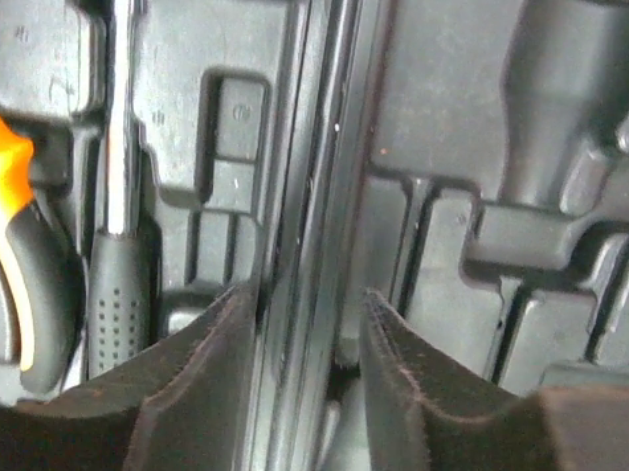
pixel (231, 25) vs pixel (35, 148) farther:
pixel (35, 148)
3D dist pixel (231, 25) to pixel (404, 87) (millimetres):
49
estimated 3D distance, pixel (35, 148) to pixel (348, 406) (millimetres):
127
pixel (216, 318) distance from viewpoint (millimetres):
118
additional distance pixel (225, 277) beyond pixel (438, 128) (millimetres):
30
range to pixel (348, 406) (millimetres):
172
range to pixel (404, 87) (millimetres):
141
